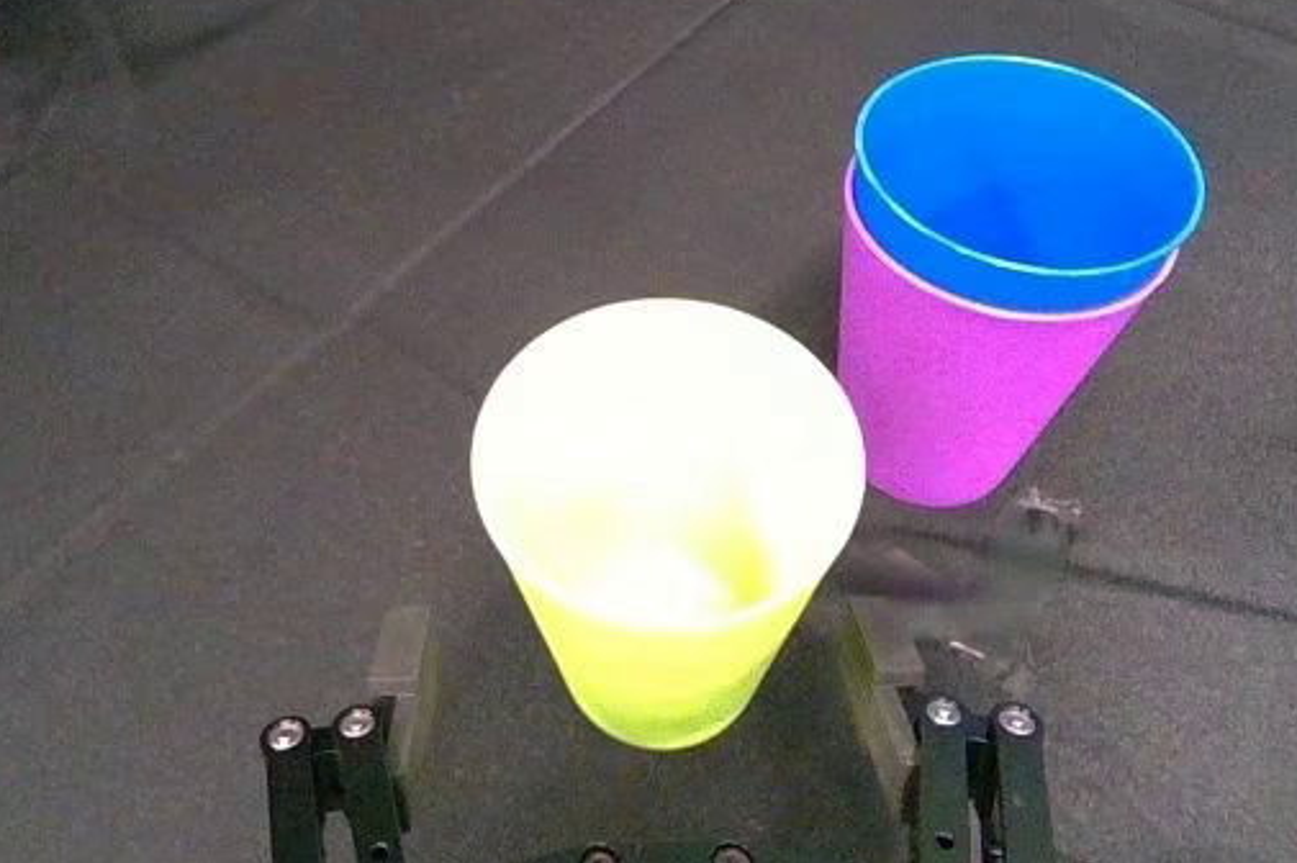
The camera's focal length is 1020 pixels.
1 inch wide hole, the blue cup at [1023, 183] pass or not no
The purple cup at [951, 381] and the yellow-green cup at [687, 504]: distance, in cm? approximately 5.9 centimetres
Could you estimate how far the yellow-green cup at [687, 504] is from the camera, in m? approximately 0.213 metres
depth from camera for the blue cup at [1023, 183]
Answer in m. approximately 0.228 metres
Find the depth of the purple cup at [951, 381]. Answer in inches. approximately 8.0 inches
